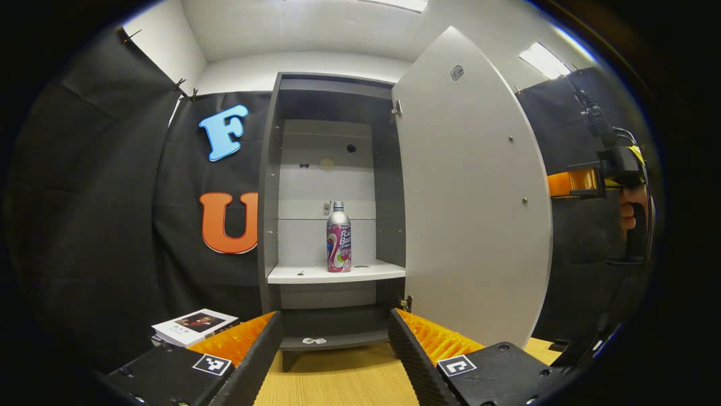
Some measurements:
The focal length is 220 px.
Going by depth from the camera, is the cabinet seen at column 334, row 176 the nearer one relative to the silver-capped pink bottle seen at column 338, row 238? No.
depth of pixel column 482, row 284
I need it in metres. 0.282 m.
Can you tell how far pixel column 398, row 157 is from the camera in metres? 0.595 m.
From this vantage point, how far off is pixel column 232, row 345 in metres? 0.076 m.
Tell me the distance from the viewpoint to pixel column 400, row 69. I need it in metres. 1.561 m.
